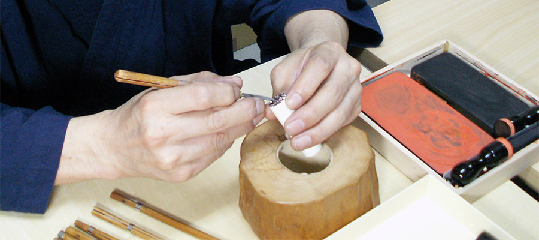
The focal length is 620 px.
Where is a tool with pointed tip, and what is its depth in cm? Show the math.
Location: (163, 82)
Opposite edges: (114, 75), (276, 100)
Span in the image = √((276 − 114)² + (100 − 75)²) = 164 px
Actual span ≈ 16.5 cm
Distance = focal length × actual span ÷ span in the image = 620 × 16.5 ÷ 164 = 62.4 cm
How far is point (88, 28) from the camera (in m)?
0.90
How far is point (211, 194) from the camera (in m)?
0.78
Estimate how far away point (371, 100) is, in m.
0.84
